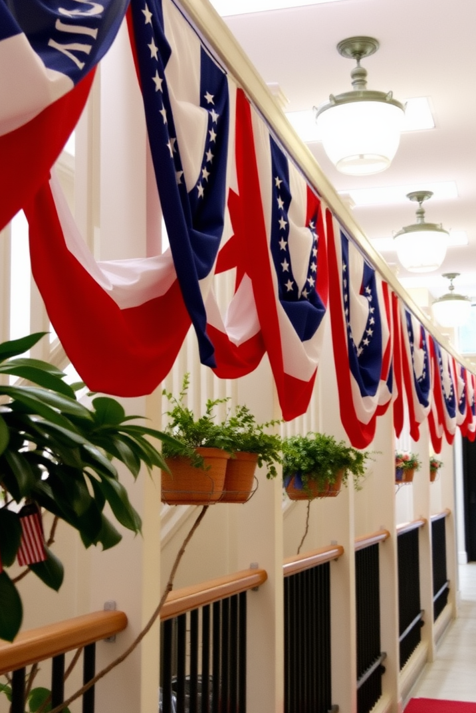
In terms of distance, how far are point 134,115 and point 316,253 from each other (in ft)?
3.53

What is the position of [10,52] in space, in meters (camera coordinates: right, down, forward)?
(-0.27, -0.36, 1.06)

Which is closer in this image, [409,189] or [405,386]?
[405,386]

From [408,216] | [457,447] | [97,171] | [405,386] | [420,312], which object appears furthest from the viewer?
[457,447]

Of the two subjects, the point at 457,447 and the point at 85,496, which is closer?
the point at 85,496

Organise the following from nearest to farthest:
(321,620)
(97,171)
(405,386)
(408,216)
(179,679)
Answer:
1. (179,679)
2. (97,171)
3. (321,620)
4. (405,386)
5. (408,216)

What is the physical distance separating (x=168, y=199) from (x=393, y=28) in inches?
114

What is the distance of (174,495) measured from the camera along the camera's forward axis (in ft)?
7.72

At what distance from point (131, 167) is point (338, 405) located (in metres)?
2.13

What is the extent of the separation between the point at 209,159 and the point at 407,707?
458cm

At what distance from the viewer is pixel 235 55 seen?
2358 mm

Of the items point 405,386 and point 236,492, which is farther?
point 405,386

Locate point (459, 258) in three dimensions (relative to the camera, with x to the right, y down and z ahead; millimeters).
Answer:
(2172, -960, 8702)

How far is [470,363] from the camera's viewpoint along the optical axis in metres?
9.41

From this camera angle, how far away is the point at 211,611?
2897 mm

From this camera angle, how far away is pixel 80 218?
8.19 ft

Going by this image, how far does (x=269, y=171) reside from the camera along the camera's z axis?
249 cm

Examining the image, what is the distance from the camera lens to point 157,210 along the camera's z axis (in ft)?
6.32

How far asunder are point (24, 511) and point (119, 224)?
2.89 ft

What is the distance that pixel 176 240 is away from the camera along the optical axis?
5.59 ft

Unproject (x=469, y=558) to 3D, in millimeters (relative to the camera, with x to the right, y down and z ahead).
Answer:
(3261, 2854, 12490)

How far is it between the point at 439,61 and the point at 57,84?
12.4 feet

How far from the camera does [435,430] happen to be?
22.3 ft
